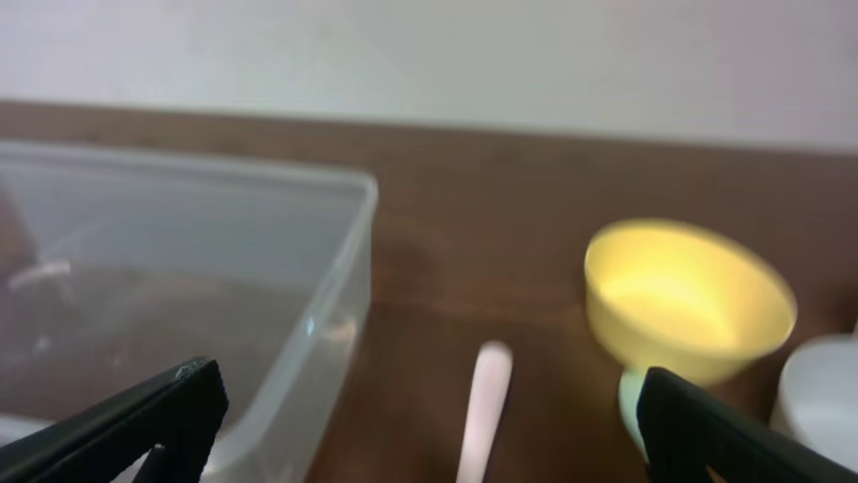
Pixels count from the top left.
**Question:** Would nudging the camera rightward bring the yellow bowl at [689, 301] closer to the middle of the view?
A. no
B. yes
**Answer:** B

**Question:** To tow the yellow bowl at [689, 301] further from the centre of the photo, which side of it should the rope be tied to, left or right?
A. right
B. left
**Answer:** A

